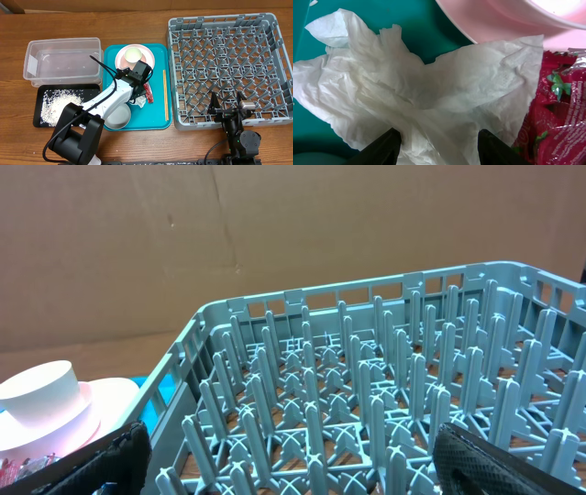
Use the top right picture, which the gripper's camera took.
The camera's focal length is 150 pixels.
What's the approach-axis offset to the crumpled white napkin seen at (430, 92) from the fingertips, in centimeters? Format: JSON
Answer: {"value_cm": 0.7}
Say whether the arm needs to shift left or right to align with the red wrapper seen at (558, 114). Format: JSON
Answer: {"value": "right"}
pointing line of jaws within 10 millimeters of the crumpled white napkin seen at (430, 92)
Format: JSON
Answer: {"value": false}
